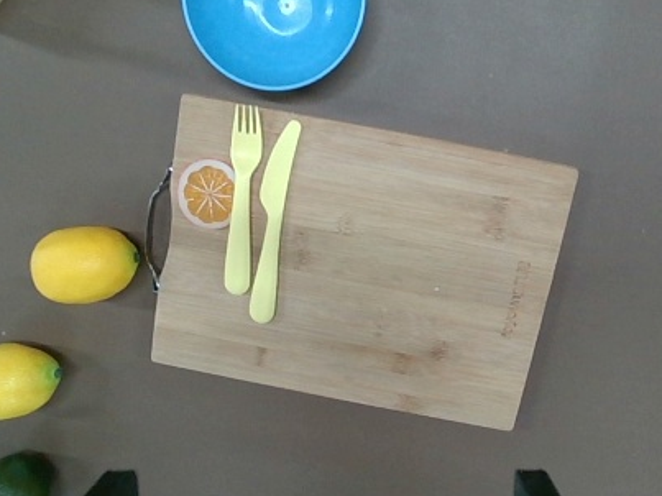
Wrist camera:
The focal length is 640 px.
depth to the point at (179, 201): 53.8cm
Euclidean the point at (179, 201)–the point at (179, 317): 10.4cm
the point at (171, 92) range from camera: 53.4cm
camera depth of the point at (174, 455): 60.3cm
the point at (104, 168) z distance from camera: 55.2cm
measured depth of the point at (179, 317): 56.5cm
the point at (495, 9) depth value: 49.6cm
